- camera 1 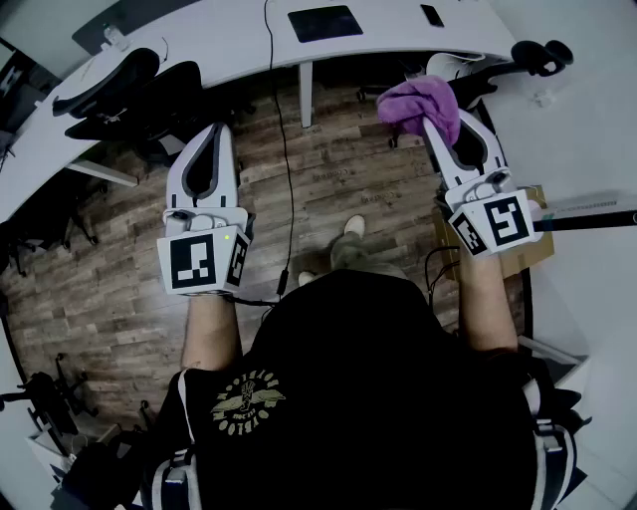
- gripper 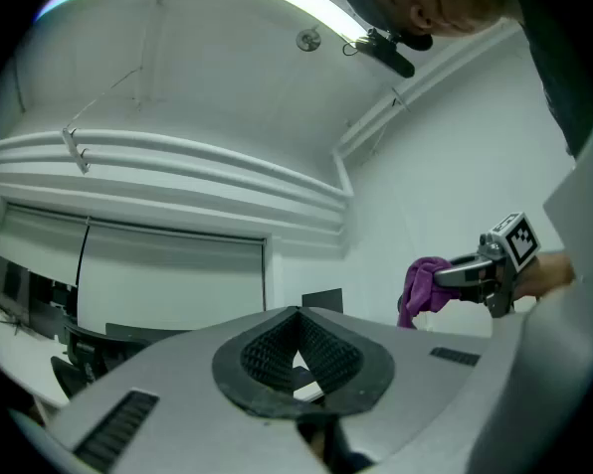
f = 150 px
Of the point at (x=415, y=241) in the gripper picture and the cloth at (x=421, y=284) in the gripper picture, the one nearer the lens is the cloth at (x=421, y=284) in the gripper picture.
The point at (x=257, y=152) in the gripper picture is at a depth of 160.0 cm.
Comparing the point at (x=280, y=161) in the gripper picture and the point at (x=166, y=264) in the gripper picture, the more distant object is the point at (x=280, y=161) in the gripper picture.
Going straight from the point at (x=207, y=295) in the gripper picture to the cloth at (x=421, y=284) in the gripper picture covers 138.2 cm.
